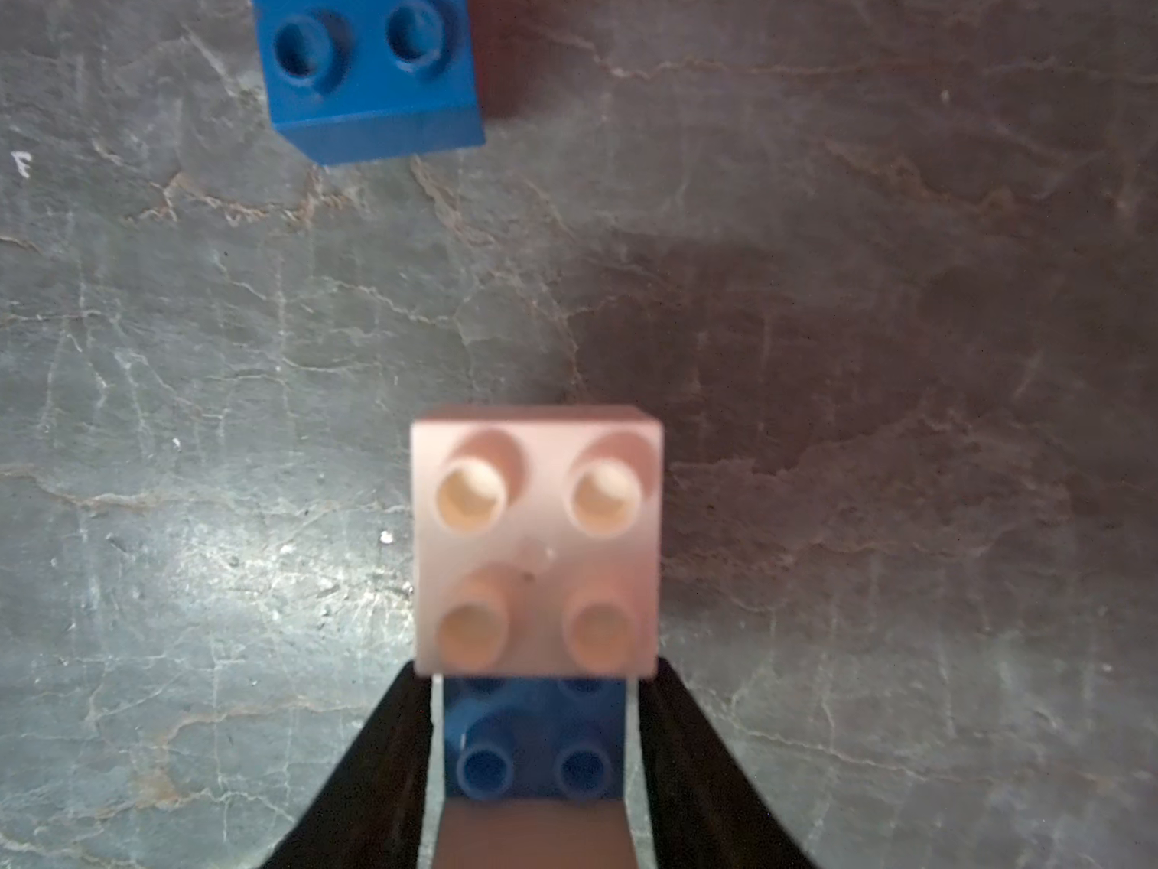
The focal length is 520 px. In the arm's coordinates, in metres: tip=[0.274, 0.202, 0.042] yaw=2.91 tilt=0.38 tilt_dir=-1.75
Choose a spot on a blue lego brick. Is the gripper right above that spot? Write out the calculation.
Blue lego brick: at (534, 733)
Spot straight below the gripper: (531, 695)
Error right in the picture ≈ 0.001 m
Error up in the picture ≈ 0.001 m
Picture right, in the arm's axes = (cos(yaw), sin(yaw)) = (cos(2.91), sin(2.91)) = (-0.973, 0.230)
Picture up, in the arm's axes = (-sin(yaw), cos(yaw)) = (-0.230, -0.973)
Move = error right · picture right + error up · picture up = 0.001 · (-0.973, 0.230) + 0.001 · (-0.230, -0.973) = (-0.001, -0.001) m
Goal = tip + move = (0.274, 0.202) + (-0.001, -0.001) = (0.273, 0.201) m
Distance to move = √((-0.001)² + (-0.001)²) = 0.001 m
Lined up (within 0.02 m)? 0.001 < 0.02, so yes
